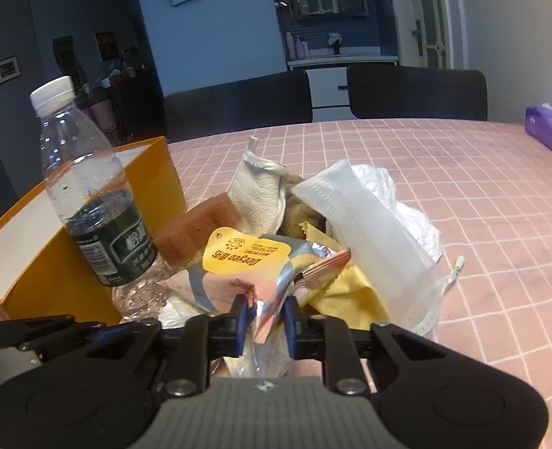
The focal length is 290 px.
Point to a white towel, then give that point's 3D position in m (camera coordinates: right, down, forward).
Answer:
(260,193), at (-0.014, -0.027, 0.249)

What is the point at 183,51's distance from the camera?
149.5 cm

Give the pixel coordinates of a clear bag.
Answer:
(368, 220)

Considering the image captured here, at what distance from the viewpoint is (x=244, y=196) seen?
0.258 meters

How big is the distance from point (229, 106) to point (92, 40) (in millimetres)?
2629

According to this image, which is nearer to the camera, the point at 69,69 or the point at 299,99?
the point at 299,99

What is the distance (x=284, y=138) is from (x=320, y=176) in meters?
0.351

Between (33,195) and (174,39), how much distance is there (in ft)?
5.258

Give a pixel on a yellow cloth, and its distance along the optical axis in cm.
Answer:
(345, 294), 17.9 cm

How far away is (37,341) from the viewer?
0.404ft

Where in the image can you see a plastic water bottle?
(93, 205)

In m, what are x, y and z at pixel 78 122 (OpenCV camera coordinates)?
(-0.125, -0.067, 0.146)

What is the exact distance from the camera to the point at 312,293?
17.6 cm

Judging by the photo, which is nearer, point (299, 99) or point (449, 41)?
point (299, 99)

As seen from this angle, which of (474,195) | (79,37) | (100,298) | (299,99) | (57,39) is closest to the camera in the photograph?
(100,298)

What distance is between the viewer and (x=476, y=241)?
236 mm

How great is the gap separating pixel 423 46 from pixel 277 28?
32.61 inches

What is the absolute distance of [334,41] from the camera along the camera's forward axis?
1.739 m

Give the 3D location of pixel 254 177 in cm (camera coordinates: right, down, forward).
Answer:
(-1.9, -4.2, 25.9)

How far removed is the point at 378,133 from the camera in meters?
0.494

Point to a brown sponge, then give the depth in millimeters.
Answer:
[198, 224], 226 millimeters

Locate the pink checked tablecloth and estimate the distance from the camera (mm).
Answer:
[465, 213], 274 mm

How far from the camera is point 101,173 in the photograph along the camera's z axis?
0.527ft
